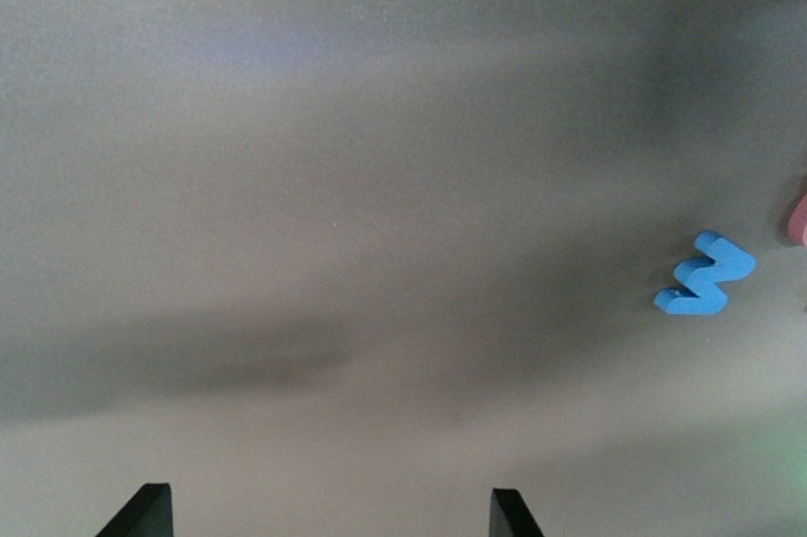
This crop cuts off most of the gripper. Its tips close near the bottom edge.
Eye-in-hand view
Distance from the fingertips to the W-shaped letter: 188 millimetres.
